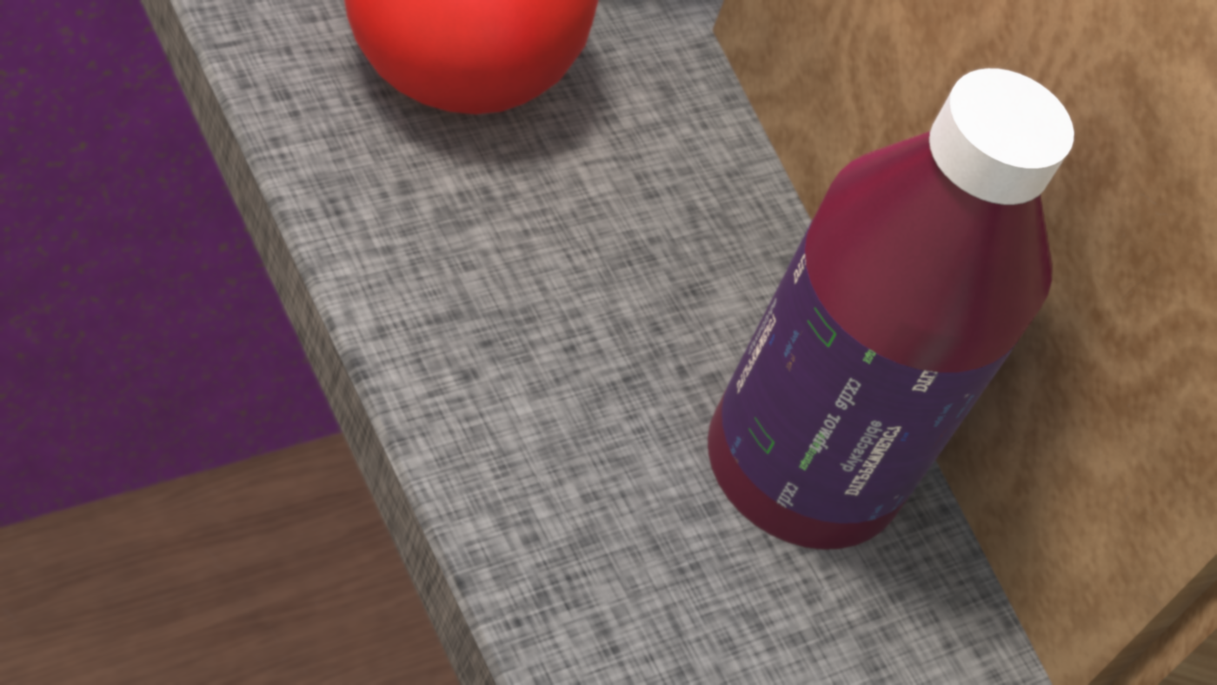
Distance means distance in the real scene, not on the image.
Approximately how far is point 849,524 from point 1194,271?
125 mm

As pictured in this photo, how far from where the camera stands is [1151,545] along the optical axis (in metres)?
0.49

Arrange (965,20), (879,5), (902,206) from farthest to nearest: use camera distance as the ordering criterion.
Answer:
(879,5) > (965,20) > (902,206)

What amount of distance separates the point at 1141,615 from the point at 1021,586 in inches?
2.02

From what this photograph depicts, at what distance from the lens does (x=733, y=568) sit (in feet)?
1.75

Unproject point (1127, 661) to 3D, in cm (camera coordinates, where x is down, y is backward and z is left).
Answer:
(8.5, -51.9, -13.8)

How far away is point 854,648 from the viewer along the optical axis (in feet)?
1.74

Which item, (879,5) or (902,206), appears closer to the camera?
(902,206)

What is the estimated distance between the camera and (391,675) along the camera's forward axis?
1514 millimetres

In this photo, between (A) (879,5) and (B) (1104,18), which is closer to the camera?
(B) (1104,18)

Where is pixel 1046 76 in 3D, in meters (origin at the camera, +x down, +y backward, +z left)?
(-0.068, -0.496, -0.111)

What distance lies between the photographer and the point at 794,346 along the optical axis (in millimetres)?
496

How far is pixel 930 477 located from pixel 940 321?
11.7 cm

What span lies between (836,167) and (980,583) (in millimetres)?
135

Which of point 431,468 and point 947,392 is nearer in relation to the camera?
point 947,392

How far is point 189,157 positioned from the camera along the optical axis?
1245 millimetres

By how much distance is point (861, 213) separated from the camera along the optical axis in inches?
18.40

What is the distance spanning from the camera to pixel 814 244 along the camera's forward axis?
1.578 feet

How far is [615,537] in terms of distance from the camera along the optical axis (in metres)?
0.53

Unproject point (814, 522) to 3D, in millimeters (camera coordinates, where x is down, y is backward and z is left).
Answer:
(49, -534, -57)

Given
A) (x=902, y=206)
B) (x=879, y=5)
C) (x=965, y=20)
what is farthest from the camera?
(x=879, y=5)

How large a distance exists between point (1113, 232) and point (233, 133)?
0.26m
